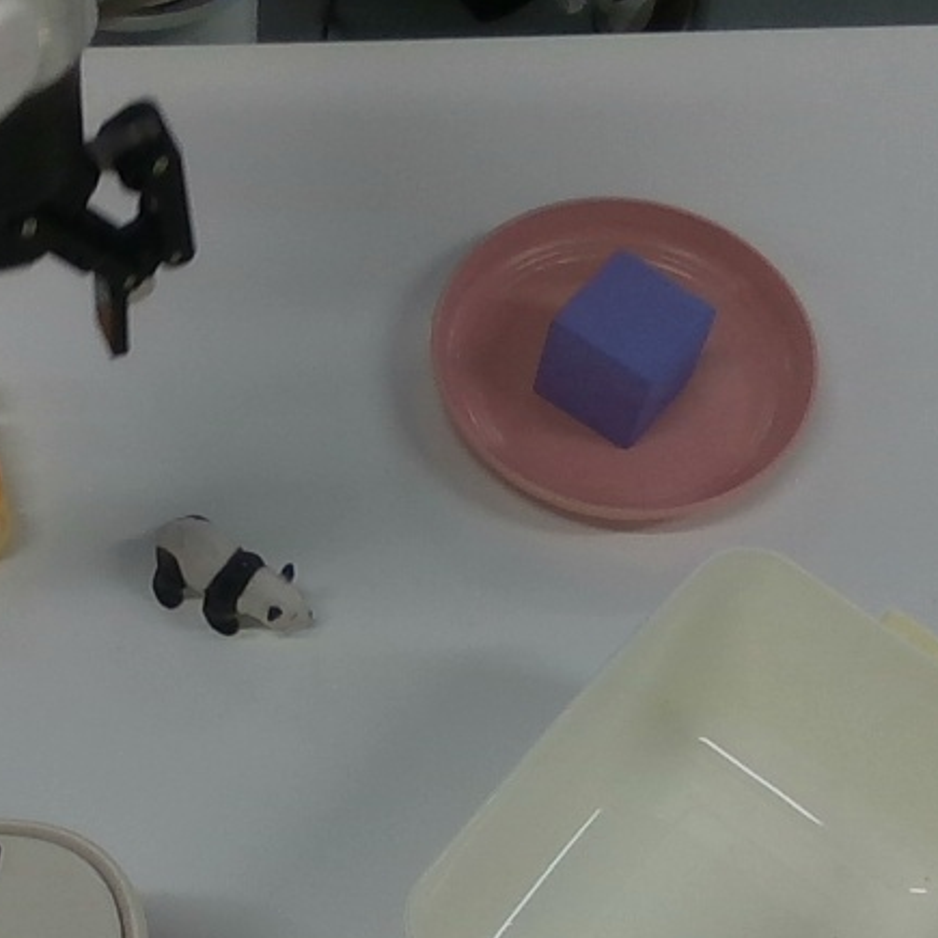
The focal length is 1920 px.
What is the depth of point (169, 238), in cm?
69.8
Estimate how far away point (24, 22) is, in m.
0.547
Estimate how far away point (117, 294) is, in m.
0.715
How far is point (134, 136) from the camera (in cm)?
66.4
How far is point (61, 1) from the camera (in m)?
0.559
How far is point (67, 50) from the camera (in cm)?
57.7
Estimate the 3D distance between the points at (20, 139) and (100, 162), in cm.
7.0
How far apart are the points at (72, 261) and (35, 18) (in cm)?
13.6
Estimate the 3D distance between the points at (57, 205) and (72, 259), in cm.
2.3
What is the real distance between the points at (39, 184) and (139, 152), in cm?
5.8
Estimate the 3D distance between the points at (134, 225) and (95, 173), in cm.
5.0
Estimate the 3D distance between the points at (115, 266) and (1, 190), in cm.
9.2
